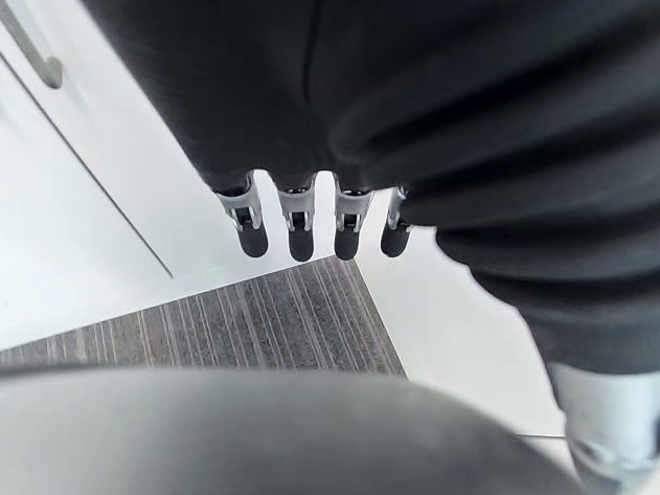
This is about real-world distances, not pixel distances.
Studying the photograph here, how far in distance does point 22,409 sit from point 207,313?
1.869 feet

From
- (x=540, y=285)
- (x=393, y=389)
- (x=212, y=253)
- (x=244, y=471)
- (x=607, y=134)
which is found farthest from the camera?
(x=212, y=253)

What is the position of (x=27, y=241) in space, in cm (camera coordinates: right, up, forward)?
(-37.0, 0.7, 39.3)

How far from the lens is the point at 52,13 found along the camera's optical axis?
0.768 feet

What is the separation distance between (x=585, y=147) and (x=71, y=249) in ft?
1.804

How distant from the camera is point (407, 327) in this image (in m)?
0.576

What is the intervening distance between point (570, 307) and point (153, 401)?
0.146m

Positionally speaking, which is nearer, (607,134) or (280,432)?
(607,134)

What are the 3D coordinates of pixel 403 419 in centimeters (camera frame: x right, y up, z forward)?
(2.8, -6.5, 11.8)

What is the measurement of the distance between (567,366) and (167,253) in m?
0.549

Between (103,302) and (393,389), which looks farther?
(103,302)

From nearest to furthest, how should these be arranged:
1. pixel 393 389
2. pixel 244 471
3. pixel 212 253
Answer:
pixel 244 471, pixel 393 389, pixel 212 253

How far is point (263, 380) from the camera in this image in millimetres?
149

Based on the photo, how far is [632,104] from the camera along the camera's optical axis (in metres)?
0.043

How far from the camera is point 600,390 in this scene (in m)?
0.071

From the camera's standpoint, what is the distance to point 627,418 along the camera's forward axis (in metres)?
0.070

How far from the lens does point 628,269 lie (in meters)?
0.054

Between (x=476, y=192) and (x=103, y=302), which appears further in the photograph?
(x=103, y=302)

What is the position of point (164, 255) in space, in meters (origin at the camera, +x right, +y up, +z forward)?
(-0.270, -0.014, 0.521)

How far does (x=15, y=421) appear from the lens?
0.378ft

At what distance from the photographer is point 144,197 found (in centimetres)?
40.7

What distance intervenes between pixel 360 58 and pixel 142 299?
27.71 inches

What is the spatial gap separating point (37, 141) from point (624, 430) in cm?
42.2
